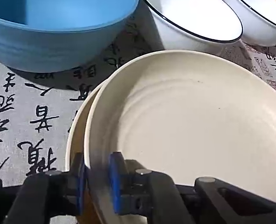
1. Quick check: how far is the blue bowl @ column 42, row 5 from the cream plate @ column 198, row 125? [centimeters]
Around 19.2 centimetres.
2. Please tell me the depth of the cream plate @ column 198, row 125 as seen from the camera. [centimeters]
I'd say 23.4 centimetres.
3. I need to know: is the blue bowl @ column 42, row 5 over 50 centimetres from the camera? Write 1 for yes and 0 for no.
0
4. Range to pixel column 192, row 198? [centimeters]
It's roughly 9.6 centimetres from the lens.
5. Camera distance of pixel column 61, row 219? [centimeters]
Roughly 16.7 centimetres.
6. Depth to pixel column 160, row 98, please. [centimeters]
Looks like 22.8 centimetres.
